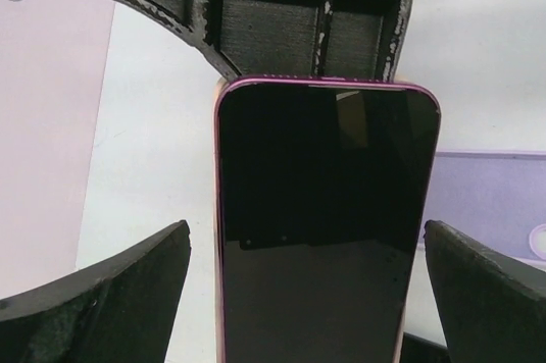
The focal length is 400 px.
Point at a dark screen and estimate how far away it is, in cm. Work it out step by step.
Location: (325, 237)
Endpoints: (215, 248), (414, 248)
Span in pixels = 414 - 215 = 199 px
Real span ≈ 6.8 cm
Depth = focal length × real span / span in pixels = 400 × 6.8 / 199 = 13.7 cm
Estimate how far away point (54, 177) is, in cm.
53.4
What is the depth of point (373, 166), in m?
0.13
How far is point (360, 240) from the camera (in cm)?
13.5
